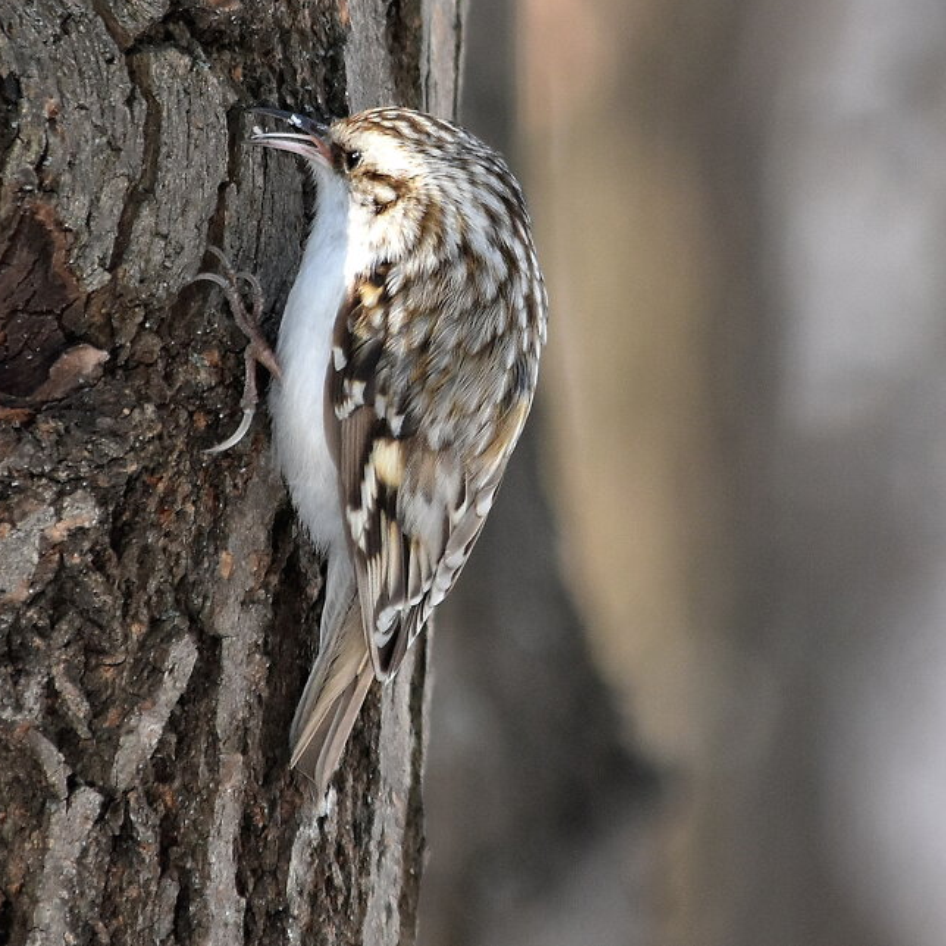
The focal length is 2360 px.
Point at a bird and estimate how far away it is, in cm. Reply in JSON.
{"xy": [395, 379], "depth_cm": 34.3}
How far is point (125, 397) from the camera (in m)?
0.270
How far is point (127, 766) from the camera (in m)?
0.261
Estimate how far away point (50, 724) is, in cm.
25.9
